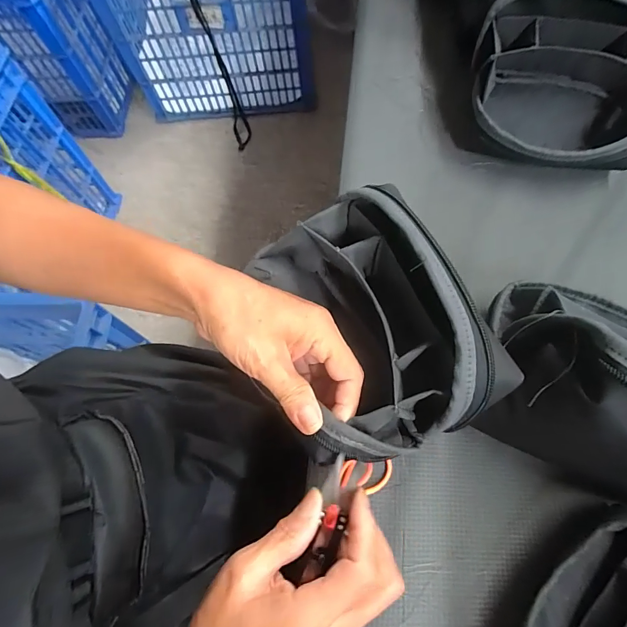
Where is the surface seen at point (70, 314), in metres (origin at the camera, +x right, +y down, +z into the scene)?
(-0.456, 0.004, 0.775)

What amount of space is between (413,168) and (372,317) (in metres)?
0.224

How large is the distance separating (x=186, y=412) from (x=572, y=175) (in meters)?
0.470

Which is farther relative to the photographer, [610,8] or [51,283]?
[610,8]

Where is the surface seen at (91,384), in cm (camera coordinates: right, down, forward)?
(-21.6, 7.1, 39.8)

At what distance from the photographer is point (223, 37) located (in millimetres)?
1406

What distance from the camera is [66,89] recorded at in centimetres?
157.8

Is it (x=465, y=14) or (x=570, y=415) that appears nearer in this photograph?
(x=570, y=415)

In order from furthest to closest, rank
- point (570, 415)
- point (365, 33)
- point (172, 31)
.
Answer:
point (172, 31) > point (365, 33) > point (570, 415)

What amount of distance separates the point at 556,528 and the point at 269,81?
170.7 cm

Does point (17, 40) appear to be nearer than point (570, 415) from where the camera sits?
No

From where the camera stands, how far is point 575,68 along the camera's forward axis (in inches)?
13.84

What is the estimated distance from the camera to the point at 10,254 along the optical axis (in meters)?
0.259

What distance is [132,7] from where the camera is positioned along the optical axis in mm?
1357

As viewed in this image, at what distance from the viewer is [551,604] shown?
0.717 ft

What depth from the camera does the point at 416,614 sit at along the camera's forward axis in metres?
0.244

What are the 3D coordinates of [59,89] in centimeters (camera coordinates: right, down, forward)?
(-95.4, -84.9, 158.0)

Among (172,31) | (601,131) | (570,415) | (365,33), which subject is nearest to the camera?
(570,415)

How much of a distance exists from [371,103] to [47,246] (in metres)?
0.356

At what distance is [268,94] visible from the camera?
159.5 cm

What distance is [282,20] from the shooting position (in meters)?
1.352

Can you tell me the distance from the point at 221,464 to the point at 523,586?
11.38 inches

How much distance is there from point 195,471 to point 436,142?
430 mm
